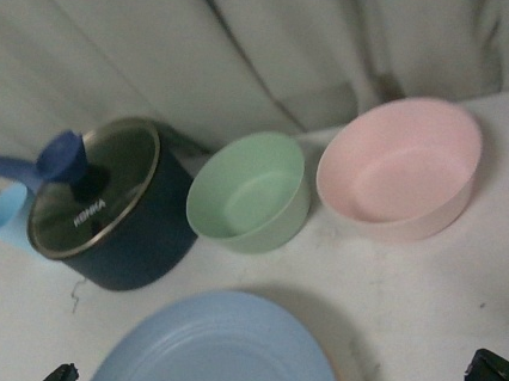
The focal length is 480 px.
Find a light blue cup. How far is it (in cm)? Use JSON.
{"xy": [6, 215], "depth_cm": 57.8}
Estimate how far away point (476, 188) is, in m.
0.347
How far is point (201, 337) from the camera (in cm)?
39.6
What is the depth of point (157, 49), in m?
0.386
